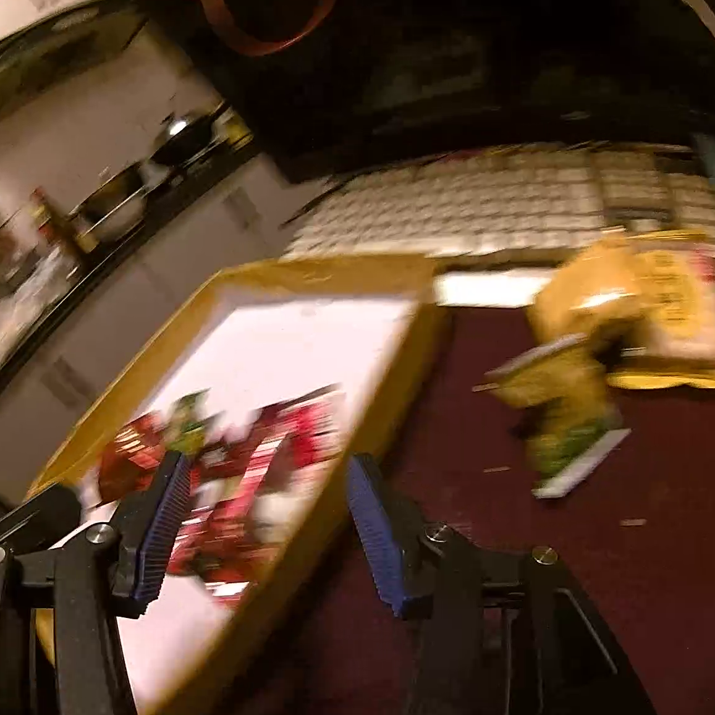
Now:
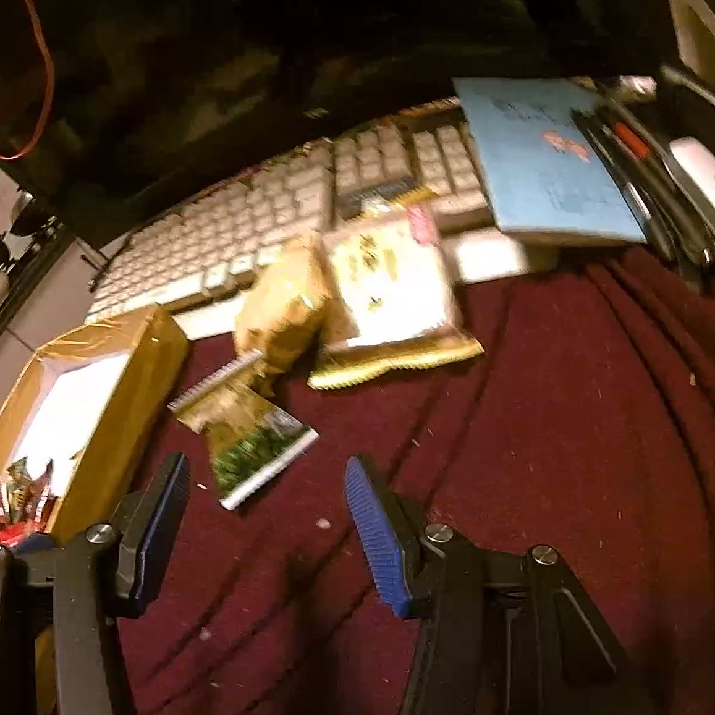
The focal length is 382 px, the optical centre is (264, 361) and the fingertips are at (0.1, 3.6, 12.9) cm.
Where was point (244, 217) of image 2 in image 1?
[512, 193]
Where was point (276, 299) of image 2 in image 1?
[602, 287]
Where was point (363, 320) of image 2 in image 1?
[664, 333]
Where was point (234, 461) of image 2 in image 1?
[570, 444]
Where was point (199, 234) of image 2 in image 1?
[453, 196]
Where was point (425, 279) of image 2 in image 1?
[710, 311]
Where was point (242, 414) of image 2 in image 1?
[586, 397]
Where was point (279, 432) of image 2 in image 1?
[607, 423]
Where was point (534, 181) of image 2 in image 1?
out of view
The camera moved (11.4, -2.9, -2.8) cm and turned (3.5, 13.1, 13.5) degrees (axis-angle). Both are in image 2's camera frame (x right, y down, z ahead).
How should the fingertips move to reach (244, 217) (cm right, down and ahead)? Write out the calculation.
Same point in image 1: (512, 193)
Lens distortion: too large to triangulate
Depth ≈ 28.9 cm
Right of the camera ≈ -1.6 cm
Down from the camera ≈ -11.5 cm
Offset = (right, down, depth) - fingertips = (-1.6, -11.5, 28.9) - (0.1, 3.6, 12.9) = (-1.7, -15.1, 16.0) cm
Between the fingers? no
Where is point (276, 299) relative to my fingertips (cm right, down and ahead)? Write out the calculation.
Same point in image 1: (602, 287)
Lens distortion: too large to triangulate
Depth ≈ 18.3 cm
Right of the camera = (x - centre x) · depth / focal length = (276 - 264) · 18.3 / 382 = 0.6 cm
Down from the camera = (y - centre y) · depth / focal length = (299 - 361) · 18.3 / 382 = -3.0 cm
Offset = (right, down, depth) - fingertips = (0.6, -3.0, 18.3) - (0.1, 3.6, 12.9) = (0.5, -6.6, 5.4) cm
Between the fingers? no
